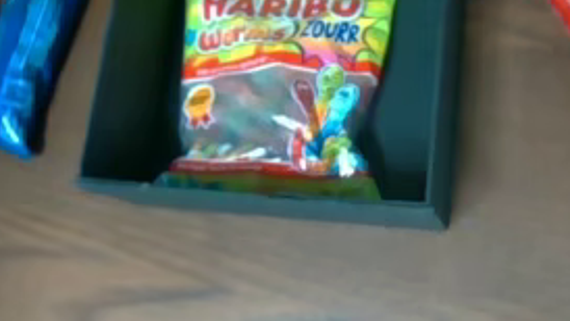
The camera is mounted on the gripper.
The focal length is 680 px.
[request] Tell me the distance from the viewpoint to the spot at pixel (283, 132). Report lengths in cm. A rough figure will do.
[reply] Approximately 40 centimetres.
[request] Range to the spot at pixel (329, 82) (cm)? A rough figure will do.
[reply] Approximately 41 centimetres.
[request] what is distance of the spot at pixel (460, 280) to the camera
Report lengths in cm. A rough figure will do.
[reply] Approximately 38 centimetres.
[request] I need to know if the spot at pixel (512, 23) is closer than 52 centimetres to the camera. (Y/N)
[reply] Y.
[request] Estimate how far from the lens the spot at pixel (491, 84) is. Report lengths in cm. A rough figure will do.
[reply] Approximately 40 centimetres.
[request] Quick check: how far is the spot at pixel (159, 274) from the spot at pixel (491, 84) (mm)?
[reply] Approximately 241 millimetres.
